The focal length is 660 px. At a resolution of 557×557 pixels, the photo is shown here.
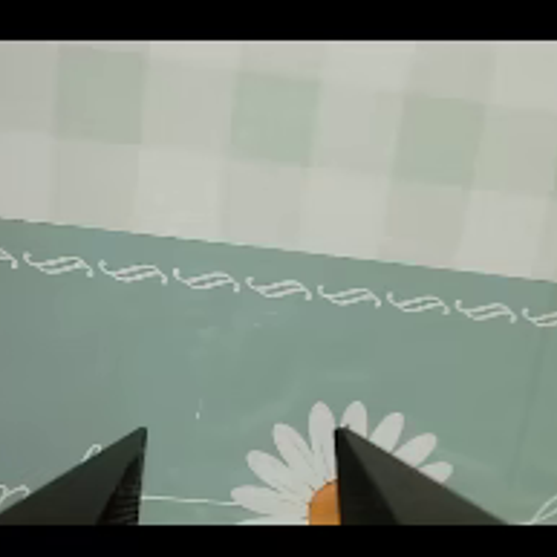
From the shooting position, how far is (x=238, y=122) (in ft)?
1.031

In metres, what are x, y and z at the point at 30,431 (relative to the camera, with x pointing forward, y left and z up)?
(0.318, 0.123, -0.076)

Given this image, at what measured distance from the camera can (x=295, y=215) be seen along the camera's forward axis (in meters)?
0.324

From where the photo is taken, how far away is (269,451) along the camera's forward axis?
33.7 cm

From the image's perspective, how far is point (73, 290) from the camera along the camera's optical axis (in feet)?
1.026

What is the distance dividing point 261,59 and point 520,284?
6.73 inches

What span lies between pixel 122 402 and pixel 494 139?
0.223 meters

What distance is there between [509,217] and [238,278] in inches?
5.45

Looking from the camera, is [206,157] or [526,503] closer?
[206,157]

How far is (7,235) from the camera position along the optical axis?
0.305 meters

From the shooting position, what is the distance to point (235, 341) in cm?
32.8

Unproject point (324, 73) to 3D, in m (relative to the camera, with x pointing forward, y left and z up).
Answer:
(0.317, -0.021, 0.095)

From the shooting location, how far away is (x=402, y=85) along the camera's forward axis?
1.060 feet

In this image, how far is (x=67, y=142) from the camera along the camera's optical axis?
11.96 inches

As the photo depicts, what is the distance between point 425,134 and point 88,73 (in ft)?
0.527

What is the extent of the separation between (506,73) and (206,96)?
0.469ft

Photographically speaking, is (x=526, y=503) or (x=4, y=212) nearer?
(x=4, y=212)

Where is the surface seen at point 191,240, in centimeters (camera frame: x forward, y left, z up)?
(31.8, 4.2, 1.8)

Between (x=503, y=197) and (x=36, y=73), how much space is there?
0.229 m

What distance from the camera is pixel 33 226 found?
0.306 m
